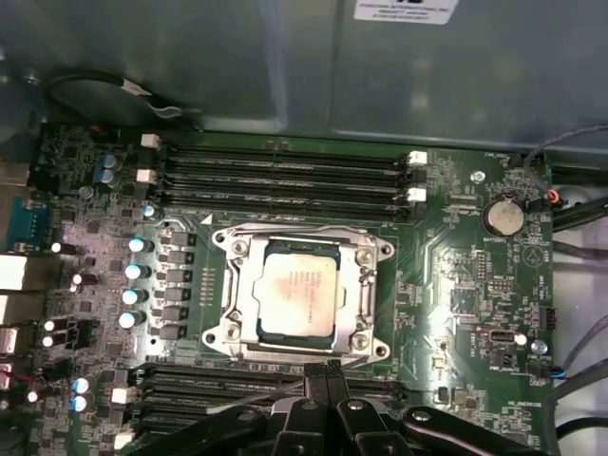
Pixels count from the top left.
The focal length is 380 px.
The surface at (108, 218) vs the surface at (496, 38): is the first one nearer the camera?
No.
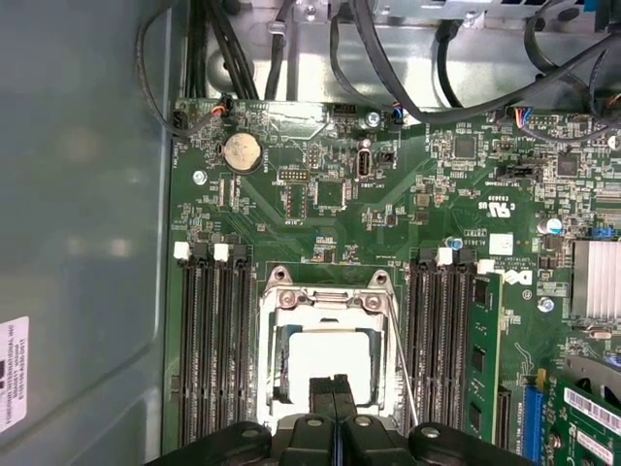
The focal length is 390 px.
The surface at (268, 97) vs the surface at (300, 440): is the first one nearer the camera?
No.
